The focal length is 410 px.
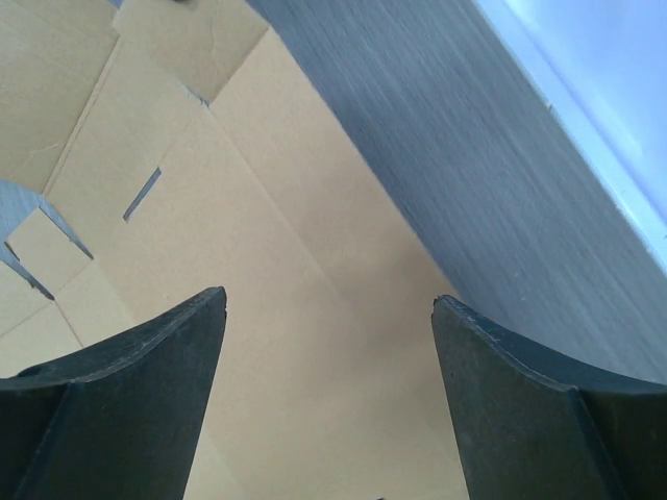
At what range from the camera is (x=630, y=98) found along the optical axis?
1.083ft

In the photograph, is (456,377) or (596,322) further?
(596,322)

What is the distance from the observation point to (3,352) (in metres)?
0.38

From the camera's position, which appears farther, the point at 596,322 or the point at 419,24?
the point at 419,24

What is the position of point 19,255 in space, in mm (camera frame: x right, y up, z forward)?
(-311, -6, 397)

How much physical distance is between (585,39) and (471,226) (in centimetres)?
18.4

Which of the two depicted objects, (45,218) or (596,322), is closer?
(596,322)

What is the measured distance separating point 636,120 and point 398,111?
19.8 centimetres

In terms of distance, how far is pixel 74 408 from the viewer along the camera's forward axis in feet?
0.21

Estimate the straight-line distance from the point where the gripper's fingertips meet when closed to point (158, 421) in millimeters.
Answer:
71

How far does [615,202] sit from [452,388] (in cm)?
31.7

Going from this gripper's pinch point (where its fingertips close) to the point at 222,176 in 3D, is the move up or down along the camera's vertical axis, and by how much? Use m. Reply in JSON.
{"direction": "up", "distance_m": 0.062}

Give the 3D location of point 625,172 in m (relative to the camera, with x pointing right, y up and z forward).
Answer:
(0.256, 0.068, 0.355)

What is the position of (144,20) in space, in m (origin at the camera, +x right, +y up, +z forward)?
(-0.095, 0.114, 0.201)

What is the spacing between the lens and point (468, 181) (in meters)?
0.37

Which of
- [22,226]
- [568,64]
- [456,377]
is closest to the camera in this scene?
[456,377]

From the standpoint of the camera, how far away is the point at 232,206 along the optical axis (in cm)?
25.0

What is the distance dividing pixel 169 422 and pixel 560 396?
87mm

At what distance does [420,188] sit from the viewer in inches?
14.62

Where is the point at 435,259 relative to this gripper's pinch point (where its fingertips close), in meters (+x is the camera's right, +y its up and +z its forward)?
(0.090, 0.009, 0.208)

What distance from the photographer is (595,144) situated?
1.189 ft

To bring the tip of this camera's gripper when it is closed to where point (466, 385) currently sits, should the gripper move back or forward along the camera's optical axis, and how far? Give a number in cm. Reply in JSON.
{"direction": "back", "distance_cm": 3.9}

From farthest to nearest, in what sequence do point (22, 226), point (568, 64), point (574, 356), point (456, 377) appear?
point (22, 226), point (568, 64), point (574, 356), point (456, 377)

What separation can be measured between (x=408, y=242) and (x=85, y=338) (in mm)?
339

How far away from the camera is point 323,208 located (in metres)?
0.22

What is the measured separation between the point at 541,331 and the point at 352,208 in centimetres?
22.3

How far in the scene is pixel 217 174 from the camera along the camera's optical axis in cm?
24.8
